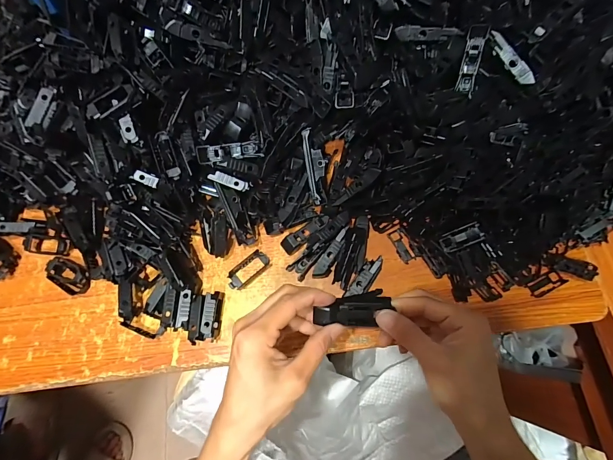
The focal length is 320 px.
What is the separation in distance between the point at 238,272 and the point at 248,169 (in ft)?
0.381

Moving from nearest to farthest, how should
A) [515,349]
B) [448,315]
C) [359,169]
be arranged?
[448,315]
[359,169]
[515,349]

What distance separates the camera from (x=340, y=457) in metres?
0.371

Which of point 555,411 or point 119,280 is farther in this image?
point 555,411

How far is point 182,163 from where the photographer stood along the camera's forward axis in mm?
347

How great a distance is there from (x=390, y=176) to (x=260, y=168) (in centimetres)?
14.4

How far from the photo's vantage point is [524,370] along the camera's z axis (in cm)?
74.8

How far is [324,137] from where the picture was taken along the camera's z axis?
0.362m

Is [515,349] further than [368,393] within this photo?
Yes

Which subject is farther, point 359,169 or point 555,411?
point 555,411

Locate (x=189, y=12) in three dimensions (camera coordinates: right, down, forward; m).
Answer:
(-0.129, -0.239, 0.350)

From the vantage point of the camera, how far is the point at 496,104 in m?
0.345

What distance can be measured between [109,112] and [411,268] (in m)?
0.348

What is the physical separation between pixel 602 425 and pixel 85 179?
67.0 cm

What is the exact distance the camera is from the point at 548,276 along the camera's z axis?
0.348 metres

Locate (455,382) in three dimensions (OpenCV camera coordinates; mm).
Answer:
(105, 108, 226)

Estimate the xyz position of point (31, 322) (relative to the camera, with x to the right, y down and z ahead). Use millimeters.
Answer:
(-307, 103, 356)

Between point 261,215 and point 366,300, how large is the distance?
0.492 feet

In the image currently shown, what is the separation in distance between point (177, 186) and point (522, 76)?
369mm

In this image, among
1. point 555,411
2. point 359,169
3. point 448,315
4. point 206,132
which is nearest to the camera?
point 448,315

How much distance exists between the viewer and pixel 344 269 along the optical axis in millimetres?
341

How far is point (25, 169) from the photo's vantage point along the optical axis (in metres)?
0.350

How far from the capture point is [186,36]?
0.327 meters
